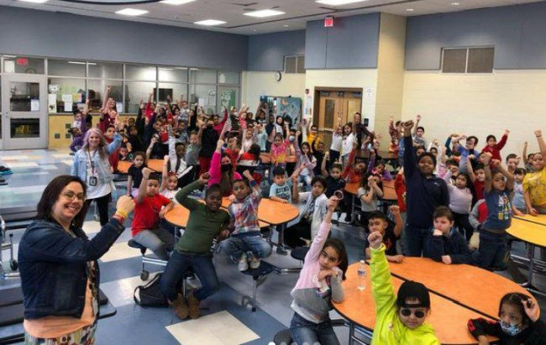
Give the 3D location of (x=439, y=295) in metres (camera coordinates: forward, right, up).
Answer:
(3.30, 1.18, -0.87)

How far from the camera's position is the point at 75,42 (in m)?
15.0

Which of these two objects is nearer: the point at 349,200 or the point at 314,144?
the point at 349,200

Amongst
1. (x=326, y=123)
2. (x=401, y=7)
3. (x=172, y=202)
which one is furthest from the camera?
(x=326, y=123)

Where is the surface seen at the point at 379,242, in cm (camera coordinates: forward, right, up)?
(278, 64, -42)

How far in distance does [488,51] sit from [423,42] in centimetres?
179

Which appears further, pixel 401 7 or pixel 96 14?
pixel 96 14

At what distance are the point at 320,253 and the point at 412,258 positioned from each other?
118 cm

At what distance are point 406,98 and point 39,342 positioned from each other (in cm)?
1213

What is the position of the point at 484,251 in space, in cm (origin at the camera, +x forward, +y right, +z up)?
(478, 217, -81)

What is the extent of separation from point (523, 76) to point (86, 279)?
425 inches

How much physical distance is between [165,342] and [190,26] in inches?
579

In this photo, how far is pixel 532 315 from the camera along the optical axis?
9.27 ft

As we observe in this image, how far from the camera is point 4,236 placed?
5.50 m

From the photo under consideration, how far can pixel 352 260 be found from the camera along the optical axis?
239 inches

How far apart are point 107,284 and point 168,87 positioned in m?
13.3

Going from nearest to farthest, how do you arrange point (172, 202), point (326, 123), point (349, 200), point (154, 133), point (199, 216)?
point (199, 216) → point (172, 202) → point (349, 200) → point (154, 133) → point (326, 123)

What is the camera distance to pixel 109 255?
5945 millimetres

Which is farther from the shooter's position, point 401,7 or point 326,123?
point 326,123

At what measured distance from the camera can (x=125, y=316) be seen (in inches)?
171

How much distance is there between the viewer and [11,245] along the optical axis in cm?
543

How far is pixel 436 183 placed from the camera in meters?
4.63

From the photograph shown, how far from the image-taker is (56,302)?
91.2 inches
